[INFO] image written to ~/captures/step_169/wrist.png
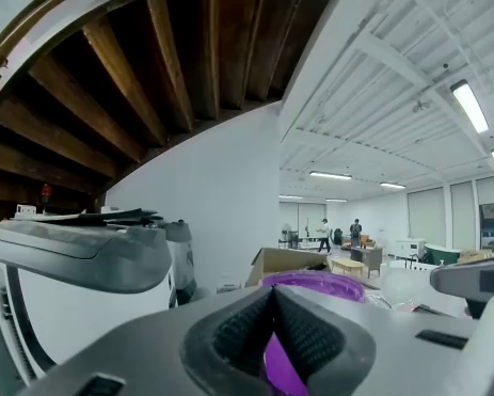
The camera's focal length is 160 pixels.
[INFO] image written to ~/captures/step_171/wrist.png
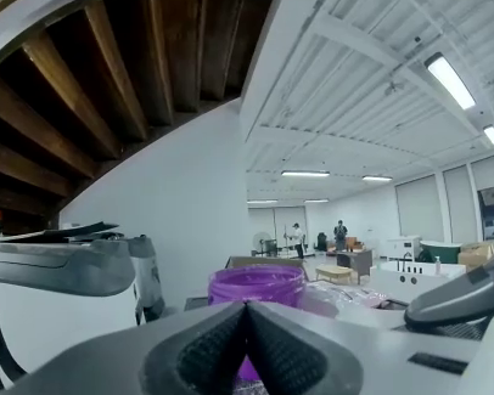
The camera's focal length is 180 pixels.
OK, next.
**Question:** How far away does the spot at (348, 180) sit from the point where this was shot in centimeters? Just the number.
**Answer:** 442

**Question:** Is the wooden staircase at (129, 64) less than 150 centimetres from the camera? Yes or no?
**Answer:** yes

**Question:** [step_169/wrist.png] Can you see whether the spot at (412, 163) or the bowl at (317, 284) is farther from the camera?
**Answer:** spot at (412, 163)

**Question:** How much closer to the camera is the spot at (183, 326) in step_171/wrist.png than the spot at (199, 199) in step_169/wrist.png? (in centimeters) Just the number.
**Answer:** 139

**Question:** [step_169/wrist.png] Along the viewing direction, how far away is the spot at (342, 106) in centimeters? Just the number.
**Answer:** 170

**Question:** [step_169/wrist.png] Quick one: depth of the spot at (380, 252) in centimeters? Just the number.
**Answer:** 304

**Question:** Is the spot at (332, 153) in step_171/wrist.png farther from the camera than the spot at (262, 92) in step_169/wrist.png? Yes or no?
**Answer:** yes

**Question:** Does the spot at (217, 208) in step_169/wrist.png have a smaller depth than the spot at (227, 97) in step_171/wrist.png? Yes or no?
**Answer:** yes

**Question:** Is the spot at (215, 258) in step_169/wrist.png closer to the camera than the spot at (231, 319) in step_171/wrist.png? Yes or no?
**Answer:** no

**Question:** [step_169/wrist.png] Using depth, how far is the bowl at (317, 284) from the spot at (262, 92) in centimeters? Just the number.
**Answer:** 173

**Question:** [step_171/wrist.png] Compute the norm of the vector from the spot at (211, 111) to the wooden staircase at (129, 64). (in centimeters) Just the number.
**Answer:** 95

